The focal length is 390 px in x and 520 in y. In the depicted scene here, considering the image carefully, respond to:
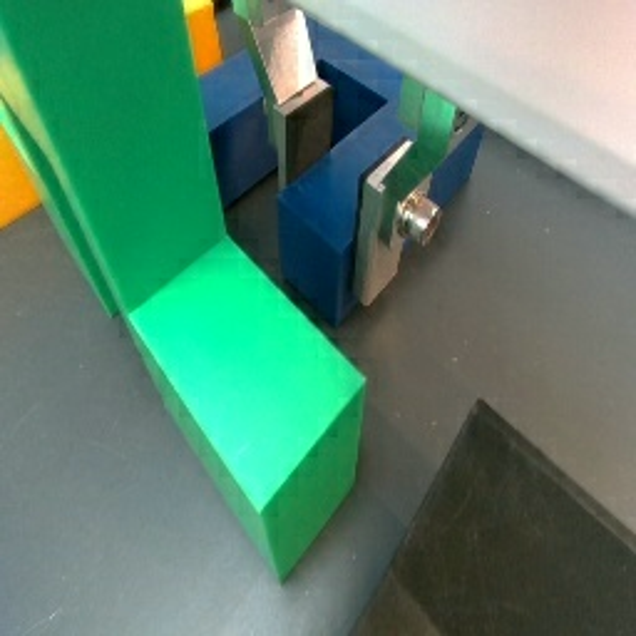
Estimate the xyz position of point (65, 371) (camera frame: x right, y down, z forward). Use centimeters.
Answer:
(-8.9, 1.4, 14.0)

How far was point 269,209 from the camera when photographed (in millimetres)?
181

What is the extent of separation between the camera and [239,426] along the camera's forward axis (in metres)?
0.078

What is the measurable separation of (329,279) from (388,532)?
0.063m

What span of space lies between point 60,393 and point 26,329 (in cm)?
3.2

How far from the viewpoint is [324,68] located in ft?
0.677

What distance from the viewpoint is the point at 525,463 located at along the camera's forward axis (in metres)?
0.082

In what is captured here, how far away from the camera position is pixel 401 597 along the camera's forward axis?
96 millimetres

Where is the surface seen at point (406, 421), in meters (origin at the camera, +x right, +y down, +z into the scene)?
(0.031, 0.025, 0.127)

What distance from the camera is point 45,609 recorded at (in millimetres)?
104

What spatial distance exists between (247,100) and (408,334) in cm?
11.2

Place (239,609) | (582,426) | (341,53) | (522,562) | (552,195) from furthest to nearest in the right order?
(341,53), (552,195), (582,426), (239,609), (522,562)

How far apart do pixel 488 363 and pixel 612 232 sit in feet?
0.279

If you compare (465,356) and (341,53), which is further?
(341,53)

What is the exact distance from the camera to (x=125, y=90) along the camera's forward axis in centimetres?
7.2

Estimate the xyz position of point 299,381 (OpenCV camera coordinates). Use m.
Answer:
(-0.002, 0.010, 0.083)

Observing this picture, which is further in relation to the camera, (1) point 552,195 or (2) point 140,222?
(1) point 552,195

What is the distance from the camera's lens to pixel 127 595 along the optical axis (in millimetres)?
105

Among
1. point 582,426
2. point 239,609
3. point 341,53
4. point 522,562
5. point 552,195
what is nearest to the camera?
point 522,562

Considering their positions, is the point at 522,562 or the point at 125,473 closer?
the point at 522,562

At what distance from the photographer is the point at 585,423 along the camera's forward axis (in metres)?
0.125

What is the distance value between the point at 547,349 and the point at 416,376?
5.0cm
